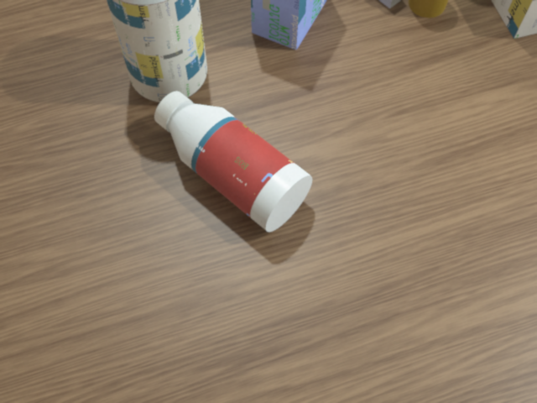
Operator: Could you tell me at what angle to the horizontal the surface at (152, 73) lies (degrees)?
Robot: About 90 deg.
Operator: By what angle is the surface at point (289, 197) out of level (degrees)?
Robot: About 90 deg.
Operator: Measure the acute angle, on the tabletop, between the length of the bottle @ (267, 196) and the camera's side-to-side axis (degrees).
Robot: About 42 deg.
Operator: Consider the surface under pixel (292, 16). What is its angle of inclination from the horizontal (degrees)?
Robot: About 90 deg.
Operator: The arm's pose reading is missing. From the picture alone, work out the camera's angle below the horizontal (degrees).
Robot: About 63 deg.
